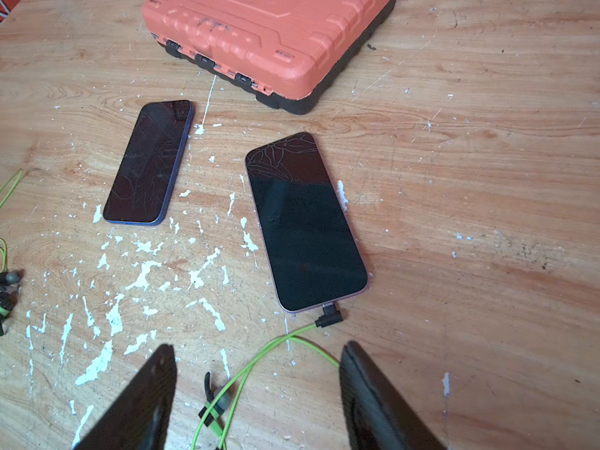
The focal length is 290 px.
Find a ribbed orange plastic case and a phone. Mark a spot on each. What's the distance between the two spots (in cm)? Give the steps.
Ribbed orange plastic case: pixel (269, 15), depth ≈ 29.8 cm
Phone: pixel (317, 266), depth ≈ 22.6 cm
Difference across the image ≈ 22.9 cm
Depth difference = 29.8 - 22.6 = 7.2 cm
Straight-line distance = √(difference across the image² + depth difference²) = √(22.9² + 7.2²) = 24.0 cm
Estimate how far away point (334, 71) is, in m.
0.309
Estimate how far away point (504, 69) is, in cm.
27.0
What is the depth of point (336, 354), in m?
0.204
